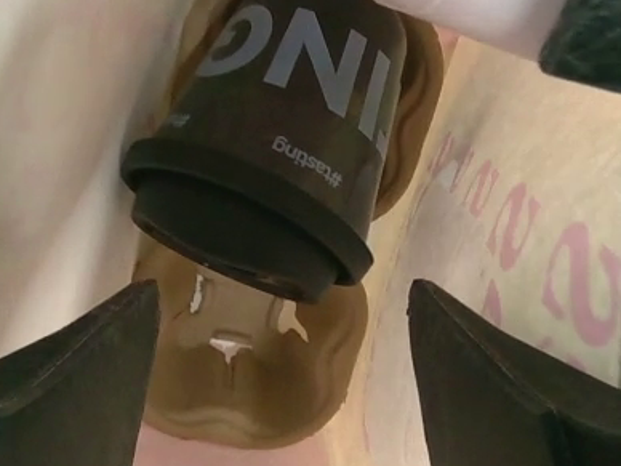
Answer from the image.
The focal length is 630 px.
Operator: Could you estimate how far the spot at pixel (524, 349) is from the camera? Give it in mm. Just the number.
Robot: 99
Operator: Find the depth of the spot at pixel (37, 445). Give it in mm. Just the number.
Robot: 80
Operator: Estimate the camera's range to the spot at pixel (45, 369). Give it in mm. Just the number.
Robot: 87
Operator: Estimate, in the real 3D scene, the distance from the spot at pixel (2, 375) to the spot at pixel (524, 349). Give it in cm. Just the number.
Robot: 8
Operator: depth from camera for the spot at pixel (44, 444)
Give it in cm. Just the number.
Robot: 8
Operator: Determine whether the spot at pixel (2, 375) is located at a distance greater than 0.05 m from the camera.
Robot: yep
